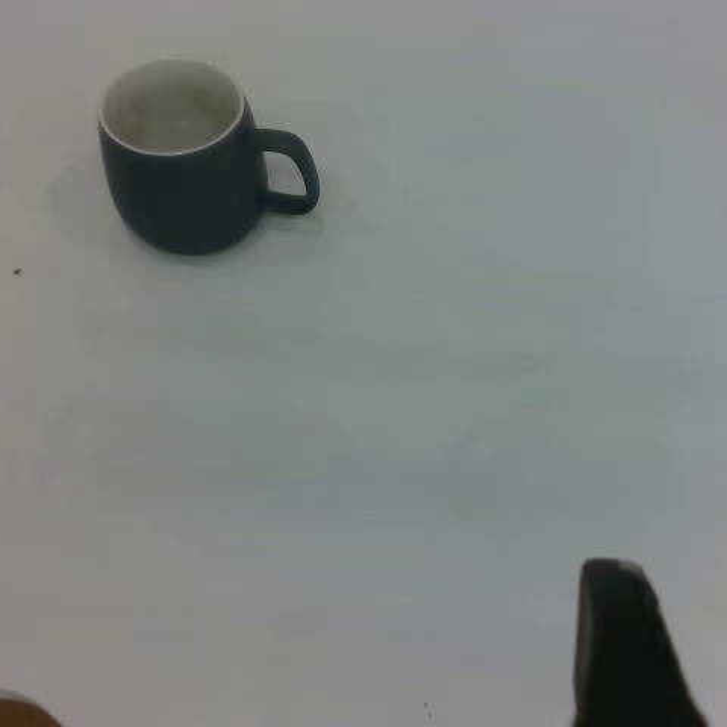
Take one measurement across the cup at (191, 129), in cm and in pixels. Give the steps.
Physical span ≈ 11.0 cm
Edge pixels: (161, 60), (239, 239)
Span in pixels = √((239 − 161)² + (239 − 60)²) = 195 px
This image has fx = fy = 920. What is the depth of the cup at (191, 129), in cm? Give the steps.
Distance from the camera = focal length × physical span ÷ span in pixels = 920 × 11.0 ÷ 195 = 51.9 cm
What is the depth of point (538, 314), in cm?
56.7
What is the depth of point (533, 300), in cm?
57.2
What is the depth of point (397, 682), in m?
0.45
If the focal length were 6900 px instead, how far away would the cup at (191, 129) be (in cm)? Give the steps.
Distance from the camera = focal length × physical span ÷ span in pixels = 6900 × 11.0 ÷ 195 = 389.2 cm
